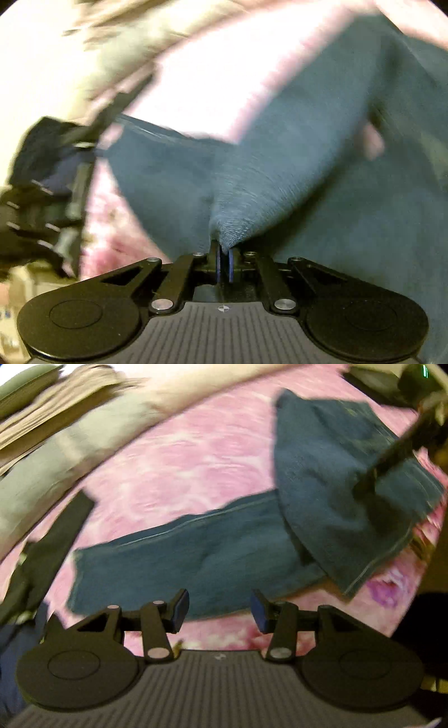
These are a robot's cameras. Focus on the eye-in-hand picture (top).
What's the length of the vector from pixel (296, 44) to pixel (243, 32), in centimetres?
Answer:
about 15.7 cm
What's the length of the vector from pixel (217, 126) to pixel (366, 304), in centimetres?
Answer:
about 30.8 cm
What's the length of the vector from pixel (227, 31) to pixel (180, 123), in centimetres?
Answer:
about 28.9 cm
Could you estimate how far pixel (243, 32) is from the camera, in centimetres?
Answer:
about 37.2 cm
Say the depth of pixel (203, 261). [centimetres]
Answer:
about 9.4 cm
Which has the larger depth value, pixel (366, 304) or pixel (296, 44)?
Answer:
pixel (296, 44)
